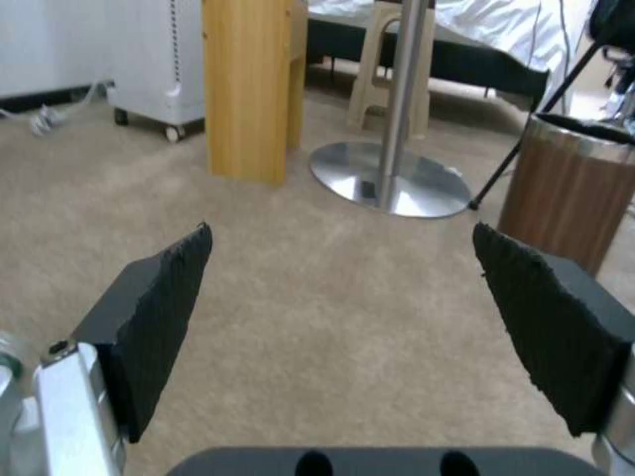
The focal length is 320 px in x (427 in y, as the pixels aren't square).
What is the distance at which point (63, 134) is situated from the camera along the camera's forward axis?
41.75 inches

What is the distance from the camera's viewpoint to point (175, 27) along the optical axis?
0.996 m

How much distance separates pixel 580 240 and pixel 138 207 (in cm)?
94.7

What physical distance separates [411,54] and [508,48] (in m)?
1.044

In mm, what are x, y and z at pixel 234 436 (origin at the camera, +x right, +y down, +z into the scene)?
(-101, 180, 383)

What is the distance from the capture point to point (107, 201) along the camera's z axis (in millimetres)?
766

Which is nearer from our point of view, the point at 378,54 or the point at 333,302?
the point at 333,302

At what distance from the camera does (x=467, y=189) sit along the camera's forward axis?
1045 mm

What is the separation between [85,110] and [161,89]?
0.479 metres

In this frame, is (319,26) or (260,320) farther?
(319,26)

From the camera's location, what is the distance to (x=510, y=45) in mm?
1633

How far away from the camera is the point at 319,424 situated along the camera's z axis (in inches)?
15.83

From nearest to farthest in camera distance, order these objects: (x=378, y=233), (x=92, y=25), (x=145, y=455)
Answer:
(x=145, y=455) → (x=378, y=233) → (x=92, y=25)

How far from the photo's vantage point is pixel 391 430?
1.331 ft

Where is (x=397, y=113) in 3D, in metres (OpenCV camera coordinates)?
(0.242, -0.279, 0.989)

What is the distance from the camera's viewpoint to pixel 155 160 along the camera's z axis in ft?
3.228

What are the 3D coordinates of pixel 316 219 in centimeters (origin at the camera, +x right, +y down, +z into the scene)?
(-0.6, -2.8, 79.8)

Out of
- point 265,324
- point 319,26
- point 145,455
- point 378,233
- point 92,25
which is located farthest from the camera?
point 319,26

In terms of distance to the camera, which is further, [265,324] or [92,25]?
[92,25]

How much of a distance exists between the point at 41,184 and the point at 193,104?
49.4 centimetres

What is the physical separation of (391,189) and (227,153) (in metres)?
0.484

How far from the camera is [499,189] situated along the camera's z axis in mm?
1102

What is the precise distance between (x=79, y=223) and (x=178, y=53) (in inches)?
21.27
